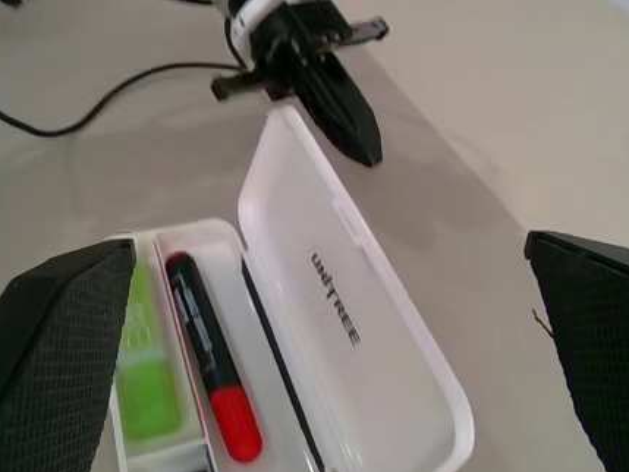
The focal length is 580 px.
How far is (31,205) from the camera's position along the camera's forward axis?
35.9 cm

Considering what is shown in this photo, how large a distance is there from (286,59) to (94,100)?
194mm

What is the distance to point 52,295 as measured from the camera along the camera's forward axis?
7.1 cm

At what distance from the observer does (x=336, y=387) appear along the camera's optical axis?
0.265m

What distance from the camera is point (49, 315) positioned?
0.068 metres

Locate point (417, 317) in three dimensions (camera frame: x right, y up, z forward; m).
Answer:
(0.038, -0.030, 0.221)

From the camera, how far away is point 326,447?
0.269 metres

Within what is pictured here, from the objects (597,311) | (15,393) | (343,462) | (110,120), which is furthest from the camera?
(110,120)

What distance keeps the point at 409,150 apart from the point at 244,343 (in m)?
0.204

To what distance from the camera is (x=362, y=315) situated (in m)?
0.244

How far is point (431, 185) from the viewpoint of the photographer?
410 mm

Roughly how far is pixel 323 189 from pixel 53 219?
189mm

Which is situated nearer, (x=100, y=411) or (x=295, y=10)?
(x=100, y=411)

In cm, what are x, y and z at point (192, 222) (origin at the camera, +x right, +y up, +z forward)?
(-7.5, 0.9, 35.5)

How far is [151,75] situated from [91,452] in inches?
16.96

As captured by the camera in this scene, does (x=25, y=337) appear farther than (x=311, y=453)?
No

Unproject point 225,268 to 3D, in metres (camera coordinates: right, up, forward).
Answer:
(-0.054, -0.020, 0.347)

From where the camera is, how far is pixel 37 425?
6.3 cm

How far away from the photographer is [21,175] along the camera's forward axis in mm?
376

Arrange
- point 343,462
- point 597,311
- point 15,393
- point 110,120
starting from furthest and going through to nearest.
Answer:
point 110,120, point 343,462, point 597,311, point 15,393

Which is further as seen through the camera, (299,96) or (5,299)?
(299,96)

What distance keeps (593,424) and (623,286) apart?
21 millimetres

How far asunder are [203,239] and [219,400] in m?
0.111
